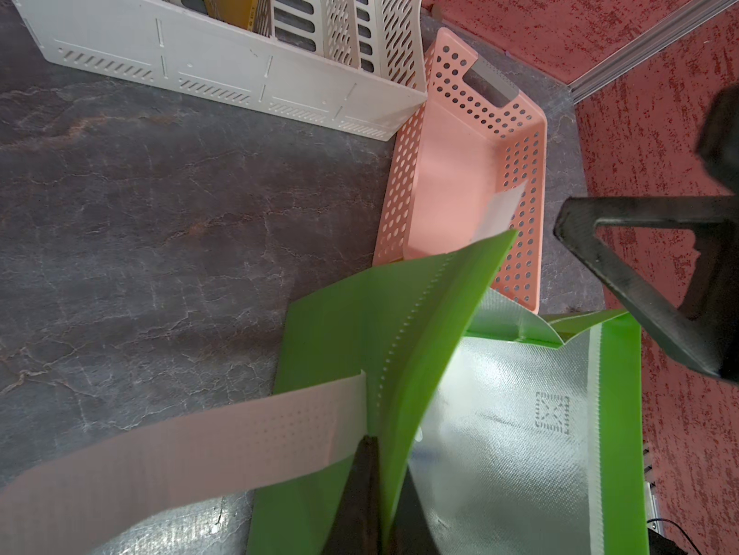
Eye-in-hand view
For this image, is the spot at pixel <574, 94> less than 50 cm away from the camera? no
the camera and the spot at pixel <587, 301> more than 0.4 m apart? yes
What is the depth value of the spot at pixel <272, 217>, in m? 0.328 m
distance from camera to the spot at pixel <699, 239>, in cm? 12.6 cm
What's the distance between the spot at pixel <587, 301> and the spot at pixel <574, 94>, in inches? 18.1 in
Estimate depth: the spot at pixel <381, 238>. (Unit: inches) 14.4 in
